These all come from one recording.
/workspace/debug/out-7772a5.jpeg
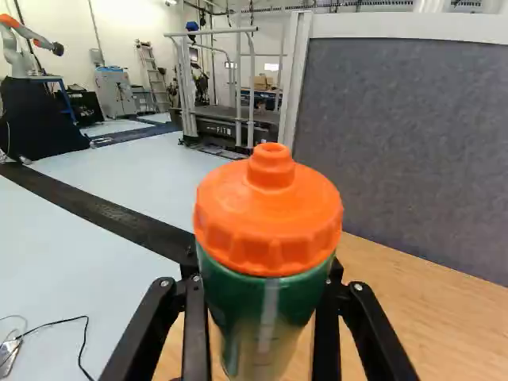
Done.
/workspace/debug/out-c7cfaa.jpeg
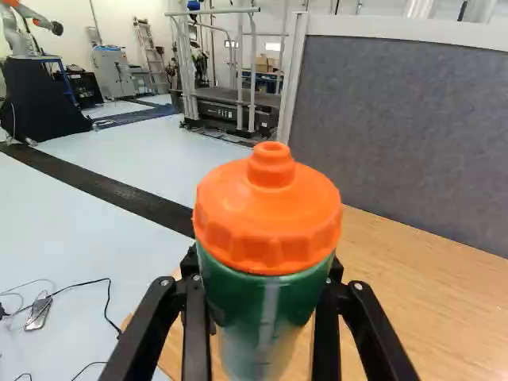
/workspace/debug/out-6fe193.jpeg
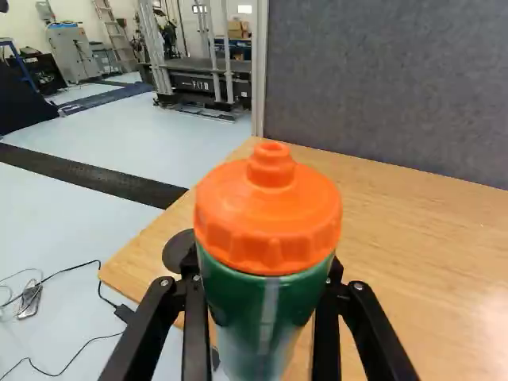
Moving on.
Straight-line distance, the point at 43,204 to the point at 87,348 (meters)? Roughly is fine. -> 1.3 meters.
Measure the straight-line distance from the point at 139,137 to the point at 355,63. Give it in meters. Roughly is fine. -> 2.5 meters.
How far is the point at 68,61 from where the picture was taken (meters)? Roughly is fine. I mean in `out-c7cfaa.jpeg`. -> 3.8 meters.
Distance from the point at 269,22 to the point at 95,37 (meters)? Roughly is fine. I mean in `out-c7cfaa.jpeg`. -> 4.1 meters.
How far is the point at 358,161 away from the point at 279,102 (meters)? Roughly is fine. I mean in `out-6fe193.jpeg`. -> 0.3 meters.
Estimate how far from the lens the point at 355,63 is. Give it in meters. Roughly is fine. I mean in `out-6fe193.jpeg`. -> 0.5 meters.
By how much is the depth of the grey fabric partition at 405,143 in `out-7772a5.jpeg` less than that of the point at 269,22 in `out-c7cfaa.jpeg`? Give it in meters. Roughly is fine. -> 4.4 meters.
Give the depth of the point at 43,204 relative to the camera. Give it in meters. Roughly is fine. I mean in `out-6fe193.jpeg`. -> 1.4 meters.
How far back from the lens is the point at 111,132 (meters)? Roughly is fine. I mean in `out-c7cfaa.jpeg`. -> 3.1 meters.
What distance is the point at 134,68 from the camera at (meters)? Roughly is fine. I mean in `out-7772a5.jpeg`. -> 5.0 meters.
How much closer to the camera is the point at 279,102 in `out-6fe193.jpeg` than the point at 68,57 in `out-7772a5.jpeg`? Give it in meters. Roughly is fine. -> 3.1 meters.
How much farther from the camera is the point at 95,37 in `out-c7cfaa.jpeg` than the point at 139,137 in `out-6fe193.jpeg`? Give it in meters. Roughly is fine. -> 1.8 meters.
